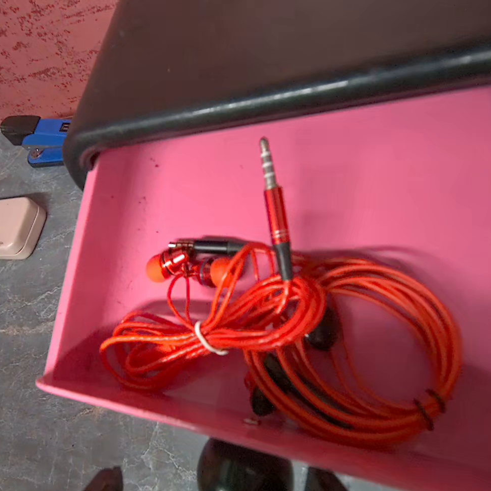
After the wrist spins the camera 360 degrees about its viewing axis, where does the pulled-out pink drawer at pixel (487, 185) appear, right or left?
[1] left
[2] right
[2] right
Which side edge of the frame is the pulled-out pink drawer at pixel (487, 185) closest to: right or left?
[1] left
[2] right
[2] right
